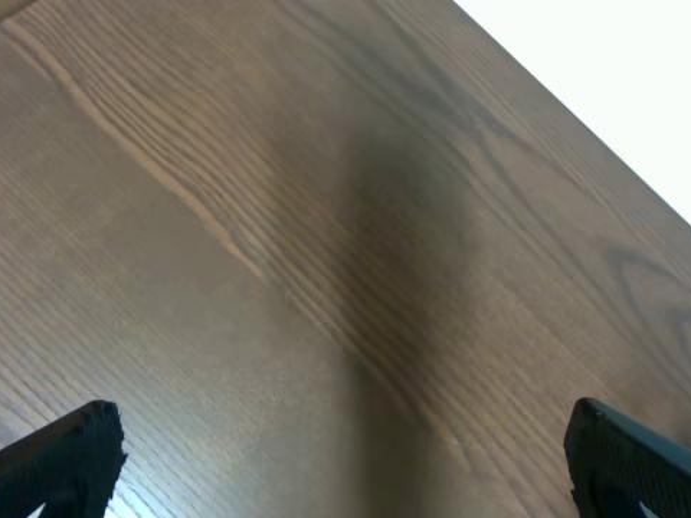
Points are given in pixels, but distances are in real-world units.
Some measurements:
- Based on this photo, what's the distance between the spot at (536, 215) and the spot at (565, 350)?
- ~12.8 centimeters
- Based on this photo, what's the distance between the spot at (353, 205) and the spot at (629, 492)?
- ~33.8 centimeters
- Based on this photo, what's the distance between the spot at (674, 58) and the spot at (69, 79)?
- ~50.0 centimeters
